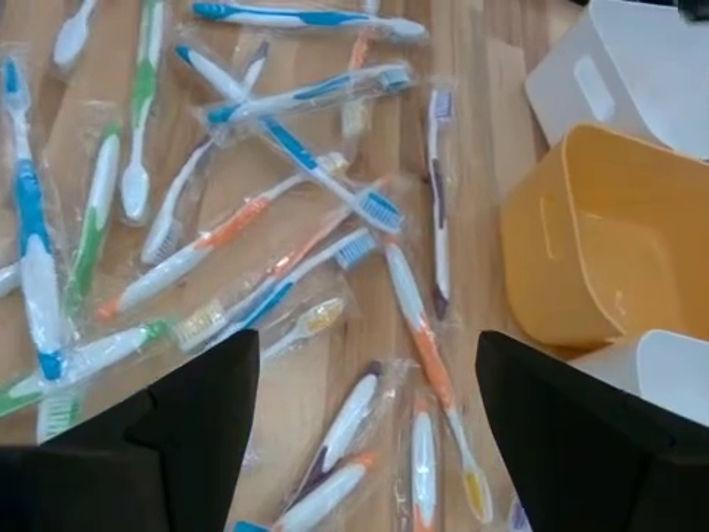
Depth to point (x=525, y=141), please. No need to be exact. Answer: The camera sees point (x=525, y=141) at a depth of 42 cm.
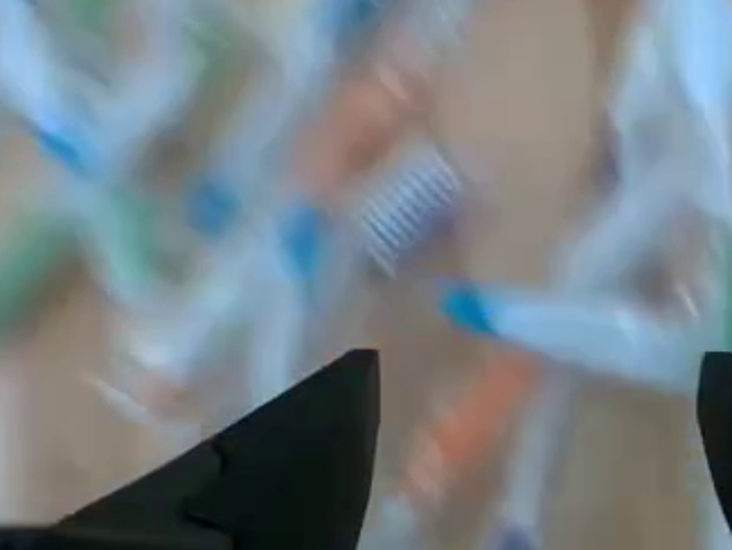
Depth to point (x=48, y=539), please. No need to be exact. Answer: The camera sees point (x=48, y=539) at a depth of 4 cm.
